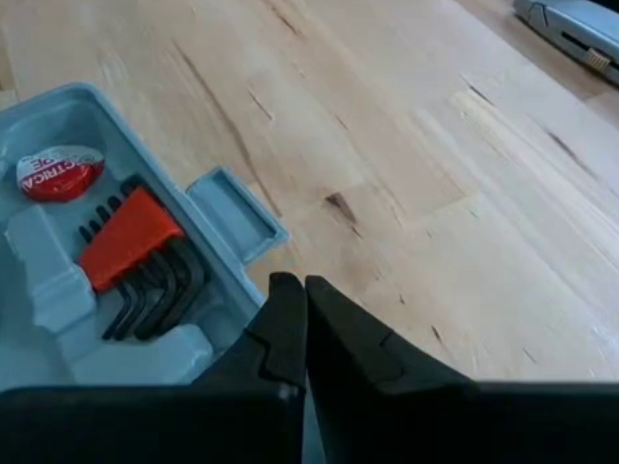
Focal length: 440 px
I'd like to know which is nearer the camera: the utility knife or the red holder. The red holder is nearer the lens.
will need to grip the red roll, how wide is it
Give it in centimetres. I'd say 3.4 cm.
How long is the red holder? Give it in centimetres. Around 3.6 cm, longest side.
